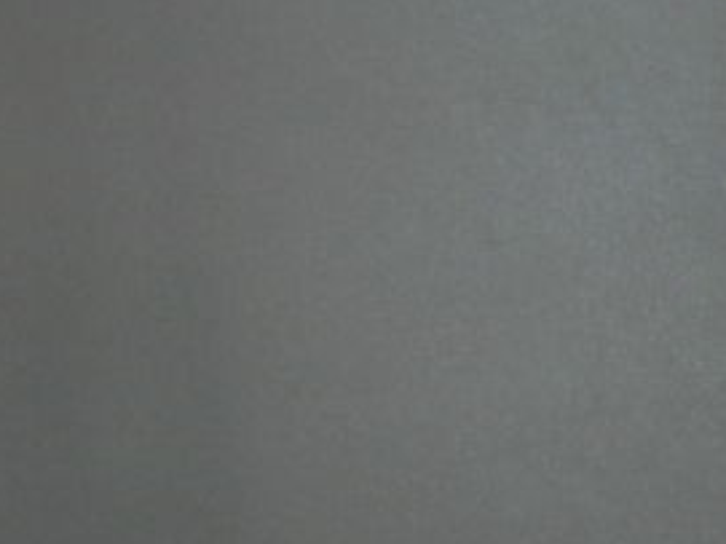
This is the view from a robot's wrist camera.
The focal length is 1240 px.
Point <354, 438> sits 29.3 cm from the camera.
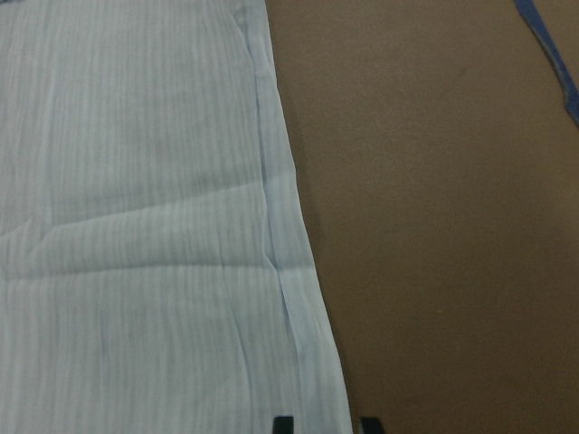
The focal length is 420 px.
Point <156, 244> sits 19.9 cm from the camera.
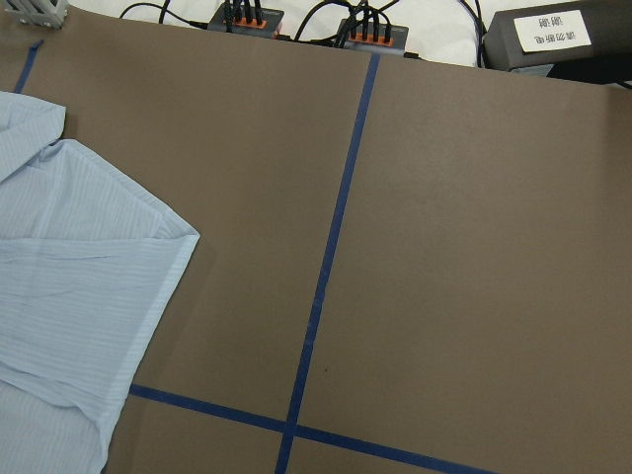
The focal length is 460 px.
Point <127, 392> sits 43.3 cm from the camera.
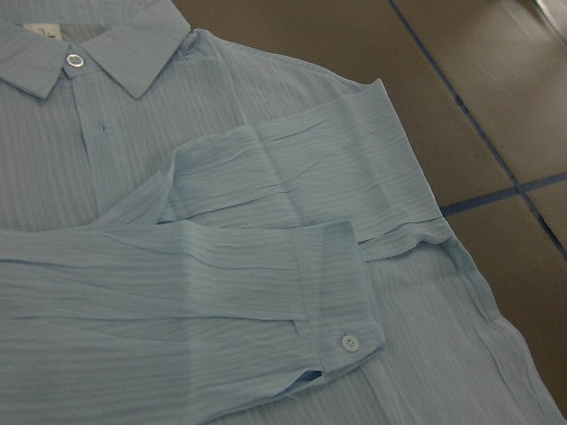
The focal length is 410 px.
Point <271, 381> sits 25.8 cm from the camera.
